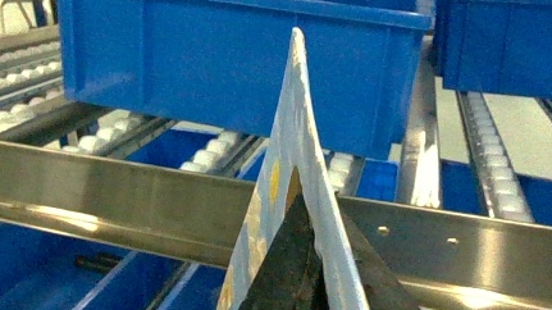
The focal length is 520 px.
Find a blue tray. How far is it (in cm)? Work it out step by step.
Location: (170, 69)
Edges: (62, 33), (413, 76)
Span in pixels = sqrt((413 - 62)**2 + (76 - 33)**2) = 354 px
Physical span ~ 43.7 cm
Distance from the camera = focal length * physical span / span in pixels = 520 * 43.7 / 354 = 64.2 cm
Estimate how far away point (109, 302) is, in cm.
92.8
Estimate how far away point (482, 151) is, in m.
0.652
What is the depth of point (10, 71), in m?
1.064
